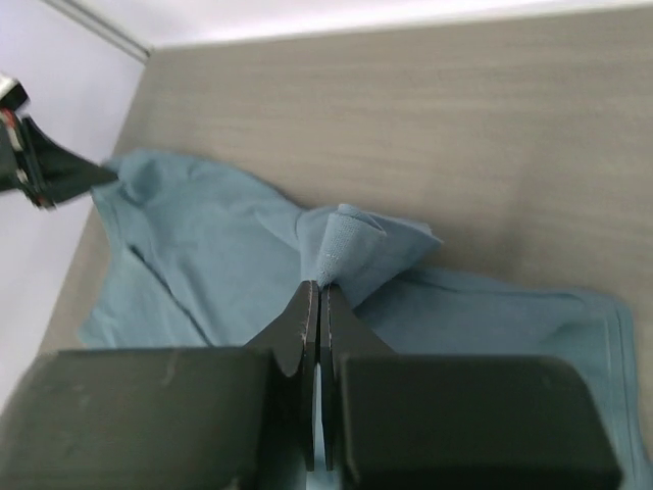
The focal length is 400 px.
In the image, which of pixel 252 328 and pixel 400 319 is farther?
pixel 252 328

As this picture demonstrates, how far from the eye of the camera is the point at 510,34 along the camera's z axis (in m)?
0.307

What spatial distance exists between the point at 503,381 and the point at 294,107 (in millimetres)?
435

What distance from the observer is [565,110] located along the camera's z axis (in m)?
0.270

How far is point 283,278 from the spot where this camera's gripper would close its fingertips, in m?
0.237

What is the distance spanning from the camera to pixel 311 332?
0.095 m

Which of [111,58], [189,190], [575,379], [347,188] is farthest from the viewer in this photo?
[111,58]

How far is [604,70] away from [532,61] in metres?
0.048

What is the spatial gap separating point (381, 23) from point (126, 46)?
520 mm

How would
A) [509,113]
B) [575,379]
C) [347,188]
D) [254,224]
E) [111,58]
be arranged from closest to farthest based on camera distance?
[575,379], [509,113], [347,188], [254,224], [111,58]

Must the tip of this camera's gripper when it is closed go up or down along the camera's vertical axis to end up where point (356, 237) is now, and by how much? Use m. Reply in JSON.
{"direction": "up", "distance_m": 0.021}

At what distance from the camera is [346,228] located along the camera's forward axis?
0.149 metres

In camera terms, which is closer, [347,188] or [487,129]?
[487,129]

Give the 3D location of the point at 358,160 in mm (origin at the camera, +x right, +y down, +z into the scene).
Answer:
(28, -76, 365)

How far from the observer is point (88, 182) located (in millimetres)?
486

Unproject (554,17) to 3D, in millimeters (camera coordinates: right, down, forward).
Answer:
(166, -166, 290)

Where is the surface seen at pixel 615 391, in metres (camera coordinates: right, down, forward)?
(0.160, 0.082, 0.220)

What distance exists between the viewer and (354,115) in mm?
380

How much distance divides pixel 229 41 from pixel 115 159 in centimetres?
27.2

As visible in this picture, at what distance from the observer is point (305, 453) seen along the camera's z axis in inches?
2.79

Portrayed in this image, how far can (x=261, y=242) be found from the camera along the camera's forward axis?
0.414m

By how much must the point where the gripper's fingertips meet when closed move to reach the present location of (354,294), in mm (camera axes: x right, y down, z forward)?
(13, 2, 8)

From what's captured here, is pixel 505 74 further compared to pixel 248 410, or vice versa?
pixel 505 74

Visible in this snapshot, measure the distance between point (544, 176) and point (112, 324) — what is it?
0.553 metres

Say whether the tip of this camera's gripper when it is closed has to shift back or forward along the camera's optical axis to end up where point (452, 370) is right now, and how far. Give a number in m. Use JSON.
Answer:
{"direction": "back", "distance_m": 0.115}

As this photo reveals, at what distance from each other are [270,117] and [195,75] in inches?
8.23

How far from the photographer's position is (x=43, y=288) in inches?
27.62
